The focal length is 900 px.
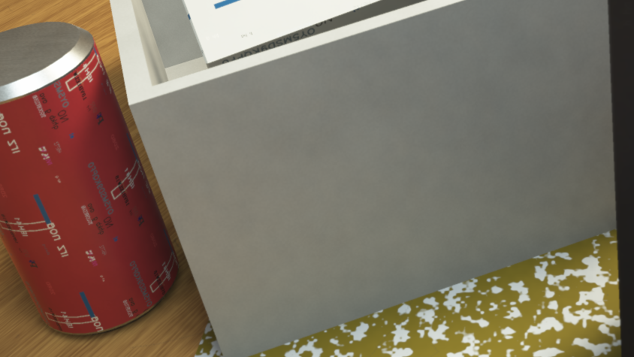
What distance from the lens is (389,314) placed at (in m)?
0.36

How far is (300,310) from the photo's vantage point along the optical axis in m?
0.35

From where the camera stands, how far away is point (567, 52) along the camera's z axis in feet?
1.07

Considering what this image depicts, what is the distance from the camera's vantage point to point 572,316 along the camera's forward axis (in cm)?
34.0

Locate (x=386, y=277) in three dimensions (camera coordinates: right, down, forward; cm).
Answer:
(2.8, 3.9, 35.7)

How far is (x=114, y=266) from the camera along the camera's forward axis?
372 millimetres

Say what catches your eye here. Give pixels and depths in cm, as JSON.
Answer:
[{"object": "can", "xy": [68, 181], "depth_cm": 34.7}]

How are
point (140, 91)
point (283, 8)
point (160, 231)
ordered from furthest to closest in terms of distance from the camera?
1. point (160, 231)
2. point (283, 8)
3. point (140, 91)

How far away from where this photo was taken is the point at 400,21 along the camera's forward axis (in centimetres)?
30.3

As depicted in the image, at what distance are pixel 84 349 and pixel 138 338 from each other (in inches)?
0.95

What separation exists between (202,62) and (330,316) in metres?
0.28

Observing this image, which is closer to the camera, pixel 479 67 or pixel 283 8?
pixel 479 67

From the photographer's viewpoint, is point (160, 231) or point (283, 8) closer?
point (283, 8)

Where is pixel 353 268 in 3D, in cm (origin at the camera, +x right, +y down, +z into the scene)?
(1.4, 3.5, 35.0)

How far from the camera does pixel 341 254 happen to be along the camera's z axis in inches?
13.60

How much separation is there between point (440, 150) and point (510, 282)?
68 millimetres

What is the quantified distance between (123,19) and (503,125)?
0.15 metres

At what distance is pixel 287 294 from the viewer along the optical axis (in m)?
0.35
